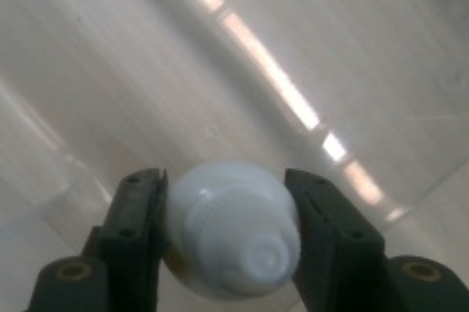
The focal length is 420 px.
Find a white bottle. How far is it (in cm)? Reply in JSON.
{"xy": [230, 232], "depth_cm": 7.7}
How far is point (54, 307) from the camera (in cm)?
6.1
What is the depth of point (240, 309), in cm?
16.9
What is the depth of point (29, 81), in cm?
15.3
